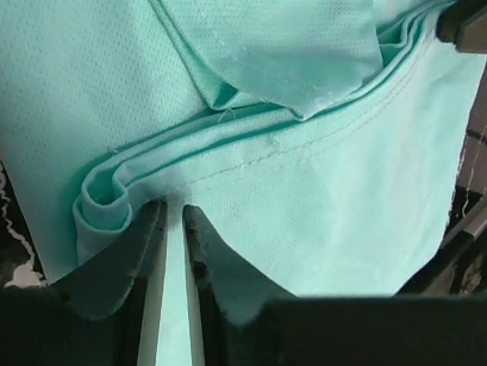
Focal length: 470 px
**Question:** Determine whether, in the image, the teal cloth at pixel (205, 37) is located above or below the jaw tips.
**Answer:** above

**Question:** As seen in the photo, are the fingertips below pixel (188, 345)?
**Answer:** no

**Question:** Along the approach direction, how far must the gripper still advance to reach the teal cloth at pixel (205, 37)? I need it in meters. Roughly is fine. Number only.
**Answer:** 0.03

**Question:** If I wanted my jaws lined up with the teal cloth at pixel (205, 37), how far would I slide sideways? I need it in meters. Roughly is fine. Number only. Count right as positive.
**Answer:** +0.01

